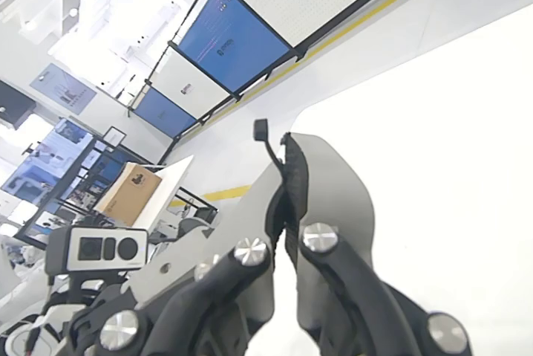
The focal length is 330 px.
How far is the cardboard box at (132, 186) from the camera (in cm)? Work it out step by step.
Physical span ≈ 29.7 cm
Edges: (111, 218), (145, 168)
Apparent span = √((145 - 111)² + (218 - 168)²) = 60 px
Depth = focal length · physical span / apparent span = 330 · 29.7 / 60 = 163.3 cm
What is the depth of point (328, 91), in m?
2.420
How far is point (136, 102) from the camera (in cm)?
470.1
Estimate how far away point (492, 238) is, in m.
0.268
